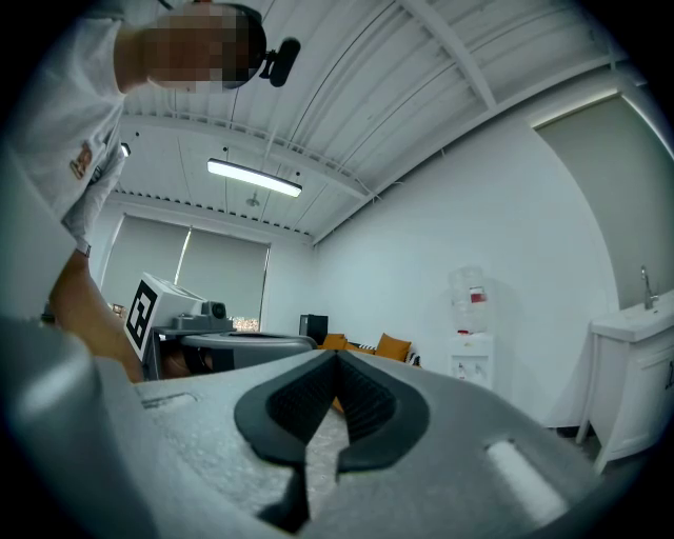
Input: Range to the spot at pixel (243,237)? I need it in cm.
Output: Estimated at 309.3 cm.
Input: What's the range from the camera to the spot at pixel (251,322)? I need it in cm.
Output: The depth is 290.8 cm.
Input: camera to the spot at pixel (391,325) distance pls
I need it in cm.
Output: The spot at pixel (391,325) sits about 171.6 cm away.
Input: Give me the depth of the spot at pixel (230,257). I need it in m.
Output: Looks like 2.941 m.
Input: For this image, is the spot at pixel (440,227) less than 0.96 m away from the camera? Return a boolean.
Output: False
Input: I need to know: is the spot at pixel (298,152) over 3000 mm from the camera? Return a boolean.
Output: False
